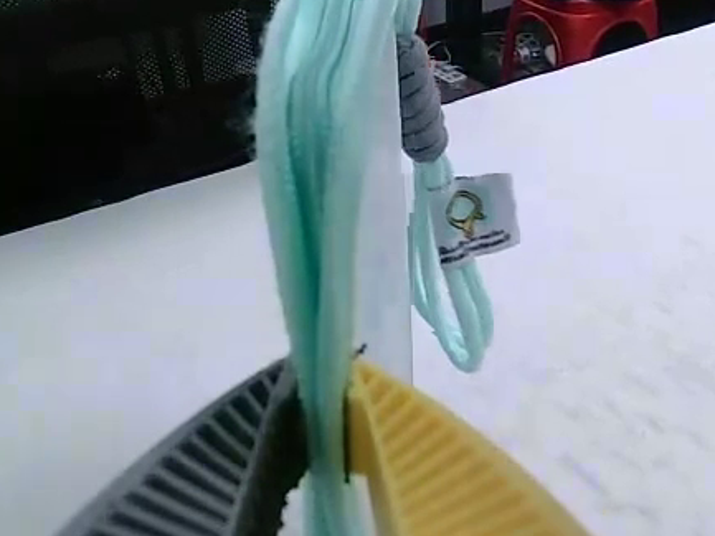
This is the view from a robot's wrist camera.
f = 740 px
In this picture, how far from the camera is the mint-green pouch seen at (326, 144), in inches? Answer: 4.7 in
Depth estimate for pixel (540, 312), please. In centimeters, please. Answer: 38.2 cm
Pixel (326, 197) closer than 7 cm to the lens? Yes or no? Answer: no
